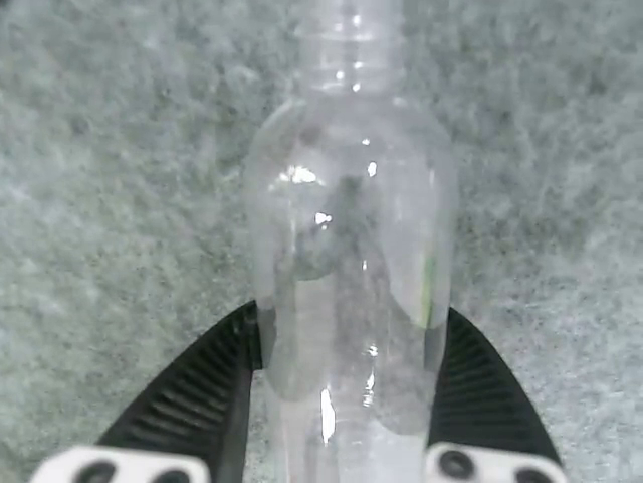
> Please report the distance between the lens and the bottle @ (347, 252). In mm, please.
113
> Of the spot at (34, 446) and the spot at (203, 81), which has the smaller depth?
spot at (203, 81)
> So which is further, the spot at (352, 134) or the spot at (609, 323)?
spot at (609, 323)
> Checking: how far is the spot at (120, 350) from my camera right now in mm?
134
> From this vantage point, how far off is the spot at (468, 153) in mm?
112
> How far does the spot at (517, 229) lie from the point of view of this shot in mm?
120
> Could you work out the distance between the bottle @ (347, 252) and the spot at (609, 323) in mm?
82
